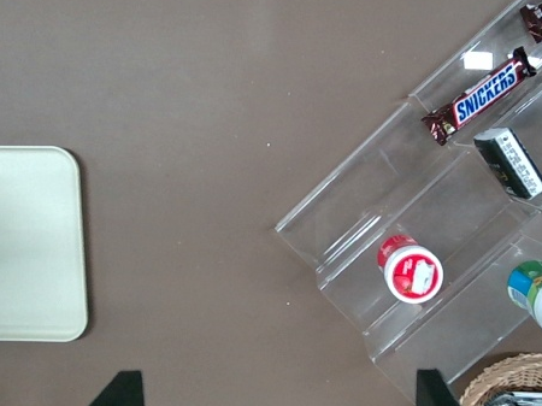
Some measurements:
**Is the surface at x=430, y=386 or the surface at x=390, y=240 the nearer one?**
surface at x=430, y=386

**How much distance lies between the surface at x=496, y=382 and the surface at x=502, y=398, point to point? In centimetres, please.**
1.9

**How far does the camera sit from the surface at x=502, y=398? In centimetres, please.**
57.3

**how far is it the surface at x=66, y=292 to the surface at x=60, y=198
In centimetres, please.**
12.4

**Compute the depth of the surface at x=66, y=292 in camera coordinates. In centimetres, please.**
65.6

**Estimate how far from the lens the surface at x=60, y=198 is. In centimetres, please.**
64.1

